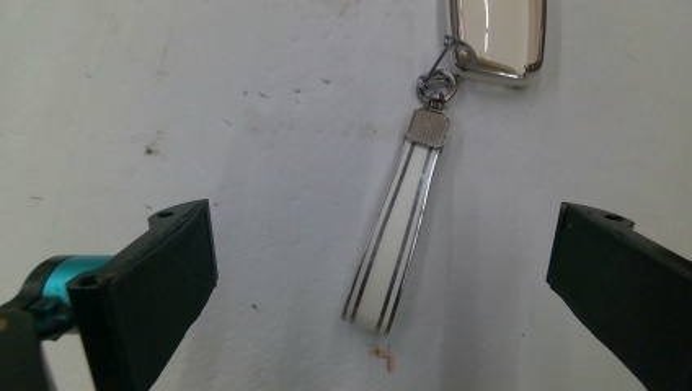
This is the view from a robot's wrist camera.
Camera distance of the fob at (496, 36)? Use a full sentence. Along the camera's viewing axis, the fob at (496, 36) is 15.6 centimetres out.
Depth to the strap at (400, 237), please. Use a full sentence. From the viewpoint of this photo, the strap at (400, 237) is 14.1 centimetres away.
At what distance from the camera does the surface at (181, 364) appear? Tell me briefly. The depth of the surface at (181, 364) is 14.2 centimetres.
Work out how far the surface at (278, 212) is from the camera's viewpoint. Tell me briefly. The depth of the surface at (278, 212) is 15.4 centimetres.
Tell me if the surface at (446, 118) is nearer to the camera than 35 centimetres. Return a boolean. True
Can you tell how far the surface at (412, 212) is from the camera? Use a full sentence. The surface at (412, 212) lies at roughly 14.6 centimetres from the camera.
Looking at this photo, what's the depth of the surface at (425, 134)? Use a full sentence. Judging by eye, the surface at (425, 134) is 15.3 centimetres from the camera.
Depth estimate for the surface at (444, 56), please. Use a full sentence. Relative to the camera, the surface at (444, 56) sits at a depth of 16.6 centimetres.
